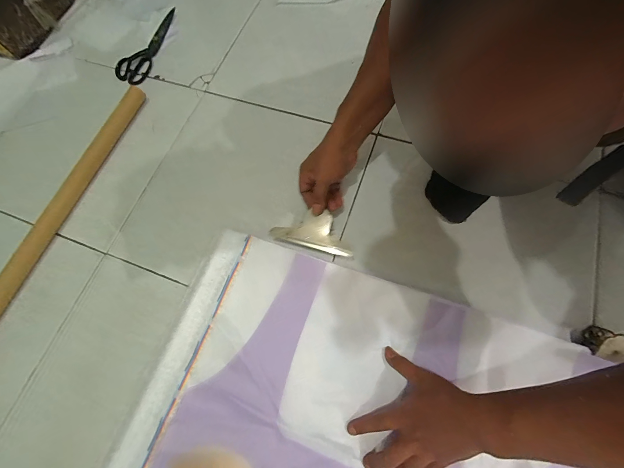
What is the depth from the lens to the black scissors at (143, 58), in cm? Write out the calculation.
Edge pixels: (114, 71), (175, 9)
Real span across the line of sight ≈ 20.9 cm
Span in the image = √((175 − 114)² + (71 − 9)²) = 87 px
Focal length ≈ 260 px
Distance from the camera = focal length × real span / span in the image = 260 × 20.9 / 87 = 62.5 cm
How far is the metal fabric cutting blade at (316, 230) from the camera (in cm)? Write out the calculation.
Edge pixels: (268, 233), (352, 254)
Real span across the line of sight ≈ 14.5 cm
Span in the image = √((352 − 268)² + (254 − 233)²) = 87 px
Distance from the camera = focal length × real span / span in the image = 260 × 14.5 / 87 = 43.3 cm
